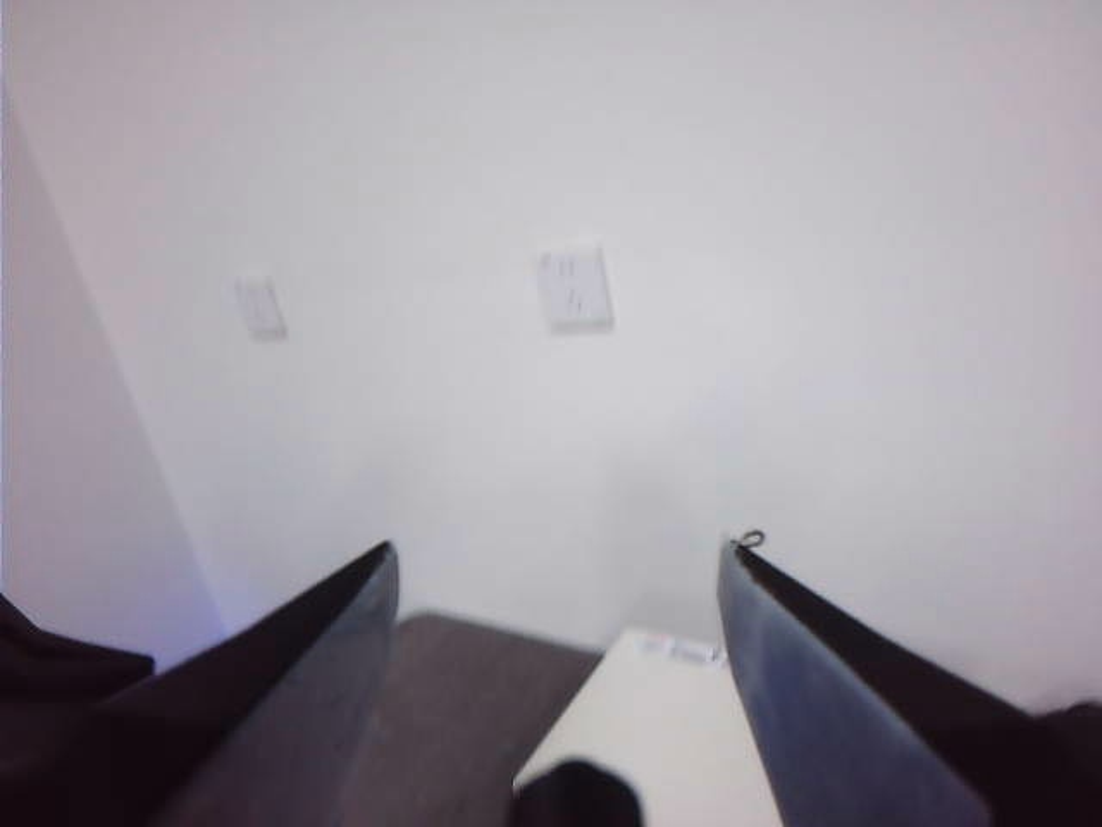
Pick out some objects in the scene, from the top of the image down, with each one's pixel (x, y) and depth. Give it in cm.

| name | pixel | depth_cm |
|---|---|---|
| white wall outlet | [574, 292] | 85.6 |
| white light switch | [262, 317] | 115.0 |

